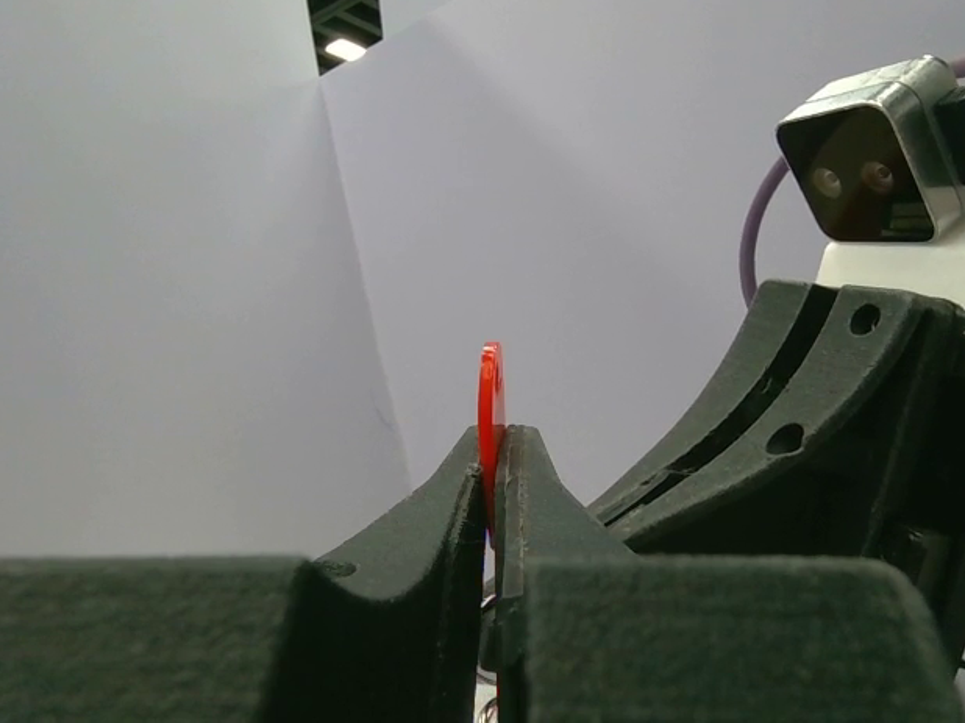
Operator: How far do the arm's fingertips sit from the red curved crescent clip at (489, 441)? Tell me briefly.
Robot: The red curved crescent clip at (489, 441) sits 1.1 in from the gripper's fingertips.
